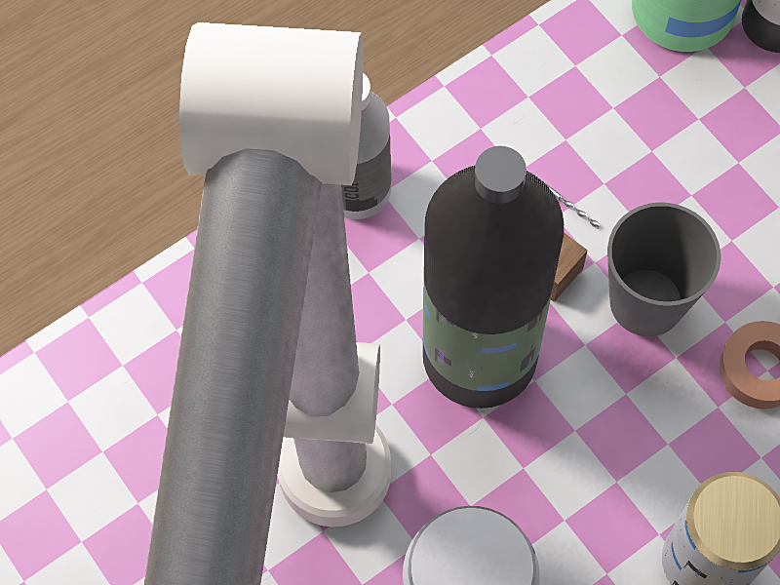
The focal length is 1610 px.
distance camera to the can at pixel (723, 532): 105.3 centimetres.
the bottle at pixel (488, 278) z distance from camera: 99.6 centimetres.
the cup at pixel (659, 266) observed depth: 124.5 centimetres.
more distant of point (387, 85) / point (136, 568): Point (387, 85).
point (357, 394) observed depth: 99.1 centimetres.
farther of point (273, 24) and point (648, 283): Point (273, 24).
